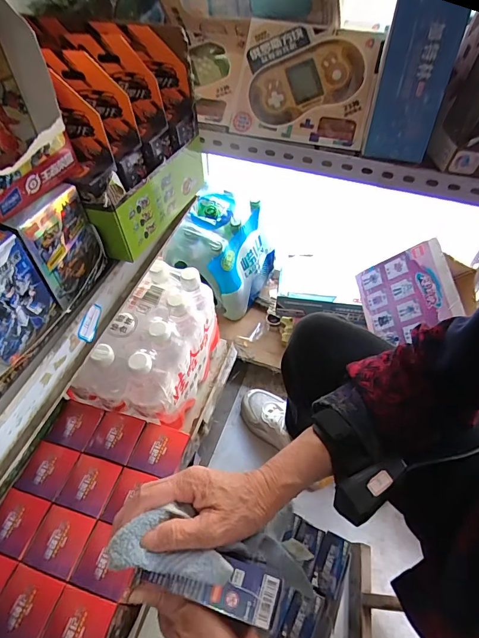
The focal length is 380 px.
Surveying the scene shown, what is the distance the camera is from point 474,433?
374 millimetres

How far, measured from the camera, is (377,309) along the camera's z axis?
28.22 inches

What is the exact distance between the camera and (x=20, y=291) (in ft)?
1.088

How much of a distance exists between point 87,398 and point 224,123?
46.9 centimetres

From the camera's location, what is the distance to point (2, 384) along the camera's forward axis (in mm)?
325

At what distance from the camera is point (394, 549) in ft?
2.320

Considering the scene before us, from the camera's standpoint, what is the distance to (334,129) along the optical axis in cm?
47.7

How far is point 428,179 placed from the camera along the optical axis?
1.490 ft

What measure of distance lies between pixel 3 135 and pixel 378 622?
0.879 m

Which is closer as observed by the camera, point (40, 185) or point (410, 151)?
point (40, 185)

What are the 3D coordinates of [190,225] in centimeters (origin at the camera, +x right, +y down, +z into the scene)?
(-10.0, -19.1, 77.1)

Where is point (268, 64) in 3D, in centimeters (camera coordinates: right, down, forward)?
(3.7, -32.5, 48.3)

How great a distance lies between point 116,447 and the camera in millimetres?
568

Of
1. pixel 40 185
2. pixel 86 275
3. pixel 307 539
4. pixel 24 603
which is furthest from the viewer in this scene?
pixel 307 539

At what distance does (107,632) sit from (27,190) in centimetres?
48.4

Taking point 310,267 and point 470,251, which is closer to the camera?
point 470,251

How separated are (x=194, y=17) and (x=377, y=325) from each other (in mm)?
562

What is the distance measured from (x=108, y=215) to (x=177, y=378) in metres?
0.318

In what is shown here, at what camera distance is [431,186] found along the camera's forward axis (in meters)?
0.459

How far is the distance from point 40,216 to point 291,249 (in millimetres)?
654

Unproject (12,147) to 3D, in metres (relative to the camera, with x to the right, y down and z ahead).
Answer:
(-0.206, -0.156, 0.344)

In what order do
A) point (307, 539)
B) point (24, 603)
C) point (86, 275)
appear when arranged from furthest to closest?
point (307, 539), point (24, 603), point (86, 275)

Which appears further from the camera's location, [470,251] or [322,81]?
[470,251]
